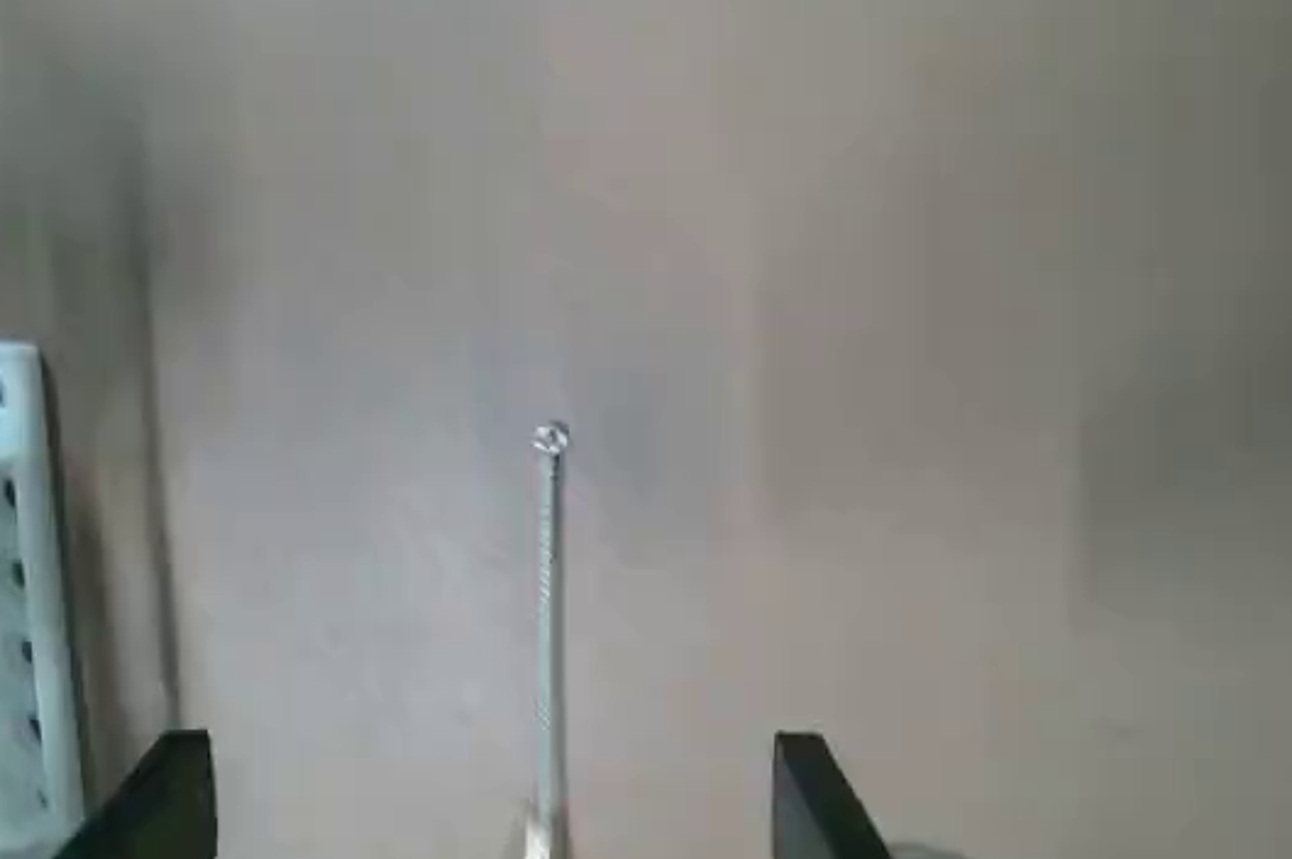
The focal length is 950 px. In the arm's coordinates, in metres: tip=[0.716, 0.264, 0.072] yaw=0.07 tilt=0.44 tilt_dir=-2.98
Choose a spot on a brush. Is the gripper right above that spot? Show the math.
Brush: pixel (545, 630)
Where the gripper would land: (647, 602)
Error right in the image ≈ -0.026 m
Error up in the image ≈ -0.011 m
Image right, in the arm's axes = (cos(yaw), sin(yaw)) = (cos(0.07), sin(0.07)) = (0.998, 0.070)
Image up, in the arm's axes = (-sin(yaw), cos(yaw)) = (-0.070, 0.998)
Move = error right * image right + error up * image up = -0.026 * (0.998, 0.070) + (-0.011) * (-0.070, 0.998) = (-0.025, -0.013) m
New position = tip + move = (0.716, 0.264) + (-0.025, -0.013) = (0.691, 0.251) m
Distance to move = sqrt((-0.025)^2 + (-0.013)^2) = 0.028 m
Lined up (within 0.02 m)? 0.028 >= 0.02, so no
